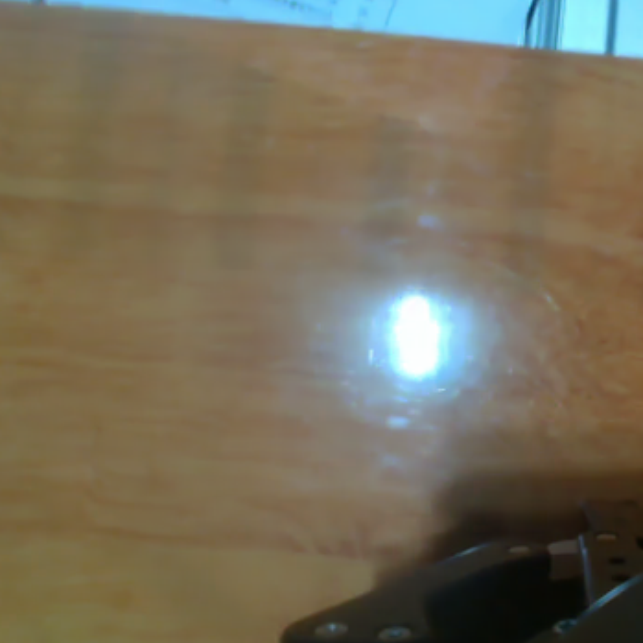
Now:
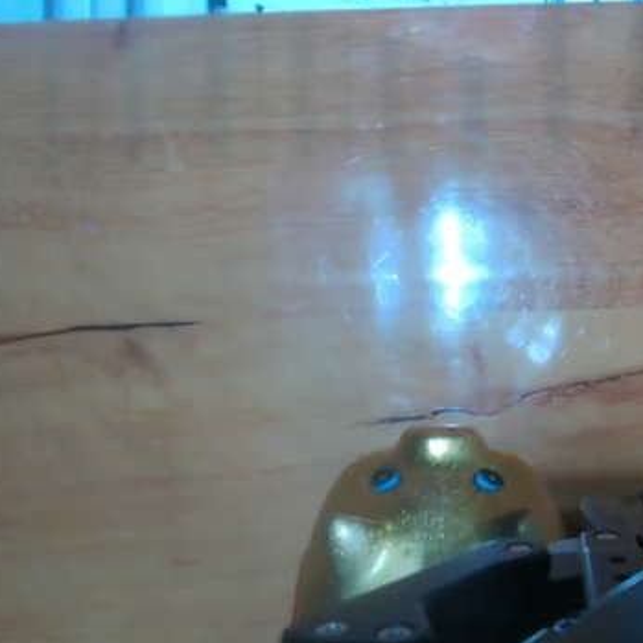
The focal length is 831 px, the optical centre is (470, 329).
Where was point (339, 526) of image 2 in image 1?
out of view
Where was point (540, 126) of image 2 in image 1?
[495, 247]
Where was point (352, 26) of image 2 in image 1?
[197, 44]
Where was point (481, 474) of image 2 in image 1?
out of view
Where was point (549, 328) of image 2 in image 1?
hidden
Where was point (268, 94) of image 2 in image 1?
[33, 139]
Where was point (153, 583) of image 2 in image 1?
out of view
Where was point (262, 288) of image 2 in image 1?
out of view
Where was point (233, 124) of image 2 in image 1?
out of view
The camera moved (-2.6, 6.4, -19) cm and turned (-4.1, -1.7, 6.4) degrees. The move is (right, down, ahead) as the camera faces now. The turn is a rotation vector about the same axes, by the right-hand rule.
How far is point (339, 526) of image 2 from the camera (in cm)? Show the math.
In image 1: out of view, so can't triangulate
Estimated depth ≈ 33.6 cm
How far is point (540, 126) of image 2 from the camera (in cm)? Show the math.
In image 1: (495, 247)
Lens distortion: small
Corrected for the turn = (495, 247) rotated by (4.1, 1.7, -6.4) degrees = (507, 183)
Parallax in y = 183 − 126 = 57 px
Pixels from centre = 183 − 329 = -146 px
Depth = (focal length × move down − pixels from centre × move ahead) ÷ parallax = (831 × 6.4 − (-146) × (-19)) ÷ 57 = (5318.4 − 2774) ÷ 57 = 2544.4 ÷ 57 = 44.6 cm
